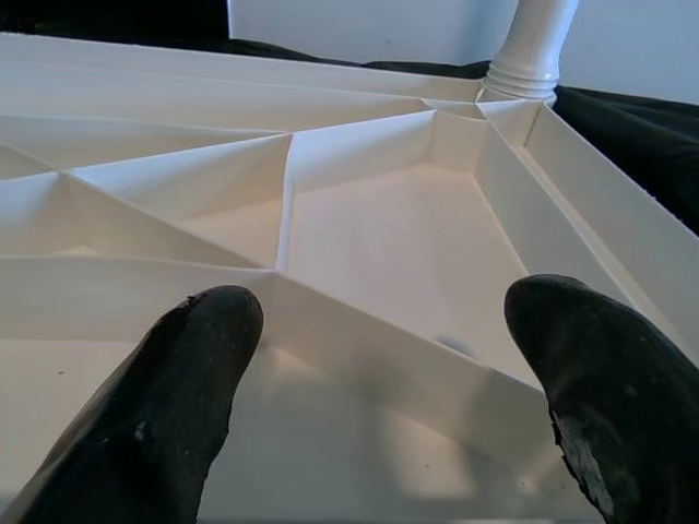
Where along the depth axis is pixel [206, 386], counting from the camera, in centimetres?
About 7.3 centimetres from the camera.
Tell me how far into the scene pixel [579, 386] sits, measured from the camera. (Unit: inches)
Looks like 2.9 inches.
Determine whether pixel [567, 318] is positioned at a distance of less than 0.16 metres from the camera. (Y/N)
Y
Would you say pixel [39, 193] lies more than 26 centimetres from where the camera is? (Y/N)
N
